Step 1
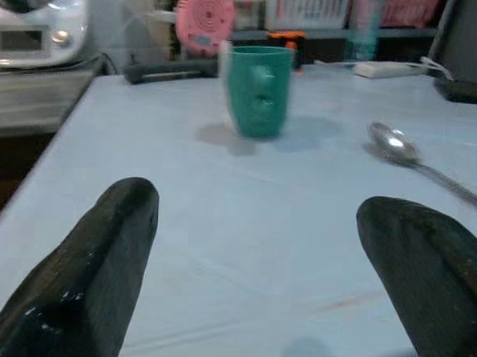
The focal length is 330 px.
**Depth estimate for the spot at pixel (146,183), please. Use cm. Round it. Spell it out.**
ten centimetres

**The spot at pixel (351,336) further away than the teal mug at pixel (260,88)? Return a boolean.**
false

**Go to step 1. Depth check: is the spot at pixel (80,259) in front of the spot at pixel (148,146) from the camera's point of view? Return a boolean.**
true

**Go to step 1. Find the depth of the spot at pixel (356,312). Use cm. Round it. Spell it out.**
seventeen centimetres

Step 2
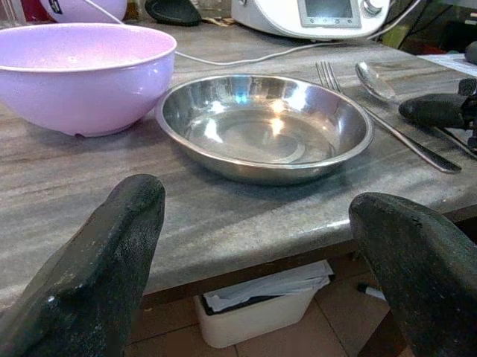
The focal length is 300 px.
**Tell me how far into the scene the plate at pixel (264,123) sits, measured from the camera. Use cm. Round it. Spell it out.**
twenty-six centimetres

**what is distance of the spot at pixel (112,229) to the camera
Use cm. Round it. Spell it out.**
seven centimetres

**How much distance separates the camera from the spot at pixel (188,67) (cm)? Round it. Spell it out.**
thirty-nine centimetres

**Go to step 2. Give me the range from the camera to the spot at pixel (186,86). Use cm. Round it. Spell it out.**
twenty-five centimetres

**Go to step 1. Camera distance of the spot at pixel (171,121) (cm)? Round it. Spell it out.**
forty-four centimetres

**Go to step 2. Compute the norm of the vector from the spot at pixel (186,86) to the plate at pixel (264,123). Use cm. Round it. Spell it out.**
seven centimetres

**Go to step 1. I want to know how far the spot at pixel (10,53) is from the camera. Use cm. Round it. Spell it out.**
seventy-four centimetres

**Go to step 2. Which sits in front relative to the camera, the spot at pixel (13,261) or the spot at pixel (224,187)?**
the spot at pixel (13,261)

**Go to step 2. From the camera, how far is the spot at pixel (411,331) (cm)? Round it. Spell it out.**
seven centimetres

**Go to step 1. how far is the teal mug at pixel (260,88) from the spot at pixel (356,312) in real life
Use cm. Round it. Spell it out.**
twenty-three centimetres

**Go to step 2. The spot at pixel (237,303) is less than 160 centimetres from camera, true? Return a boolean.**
true

